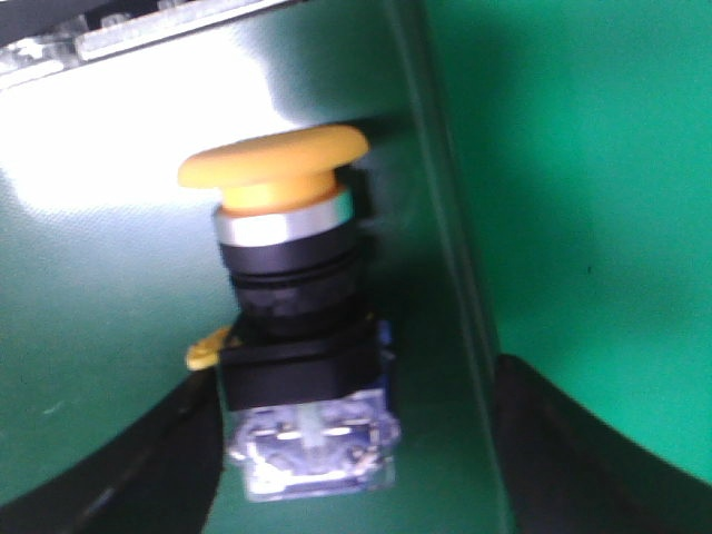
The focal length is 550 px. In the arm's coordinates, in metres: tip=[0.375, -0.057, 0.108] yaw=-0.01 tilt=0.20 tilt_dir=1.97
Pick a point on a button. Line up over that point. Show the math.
Button: pixel (289, 324)
Where the gripper would land: (366, 402)
Gap right in the picture ≈ -0.016 m
Gap up in the picture ≈ 0.018 m
Picture right, in the arm's axes = (cos(yaw), sin(yaw)) = (cos(-0.01), sin(-0.01)) = (1.000, -0.010)
Picture up, in the arm's axes = (-sin(yaw), cos(yaw)) = (0.010, 1.000)
Move = gap right × picture right + gap up × picture up = -0.016 × (1.000, -0.010) + 0.018 × (0.010, 1.000) = (-0.016, 0.018) m
Target = tip + move = (0.375, -0.057) + (-0.016, 0.018) = (0.359, -0.039) m
Distance to move = √((-0.016)² + 0.018²) = 0.024 m
Lined up before the move (within 0.02 m)? 0.024 ≥ 0.02, so no
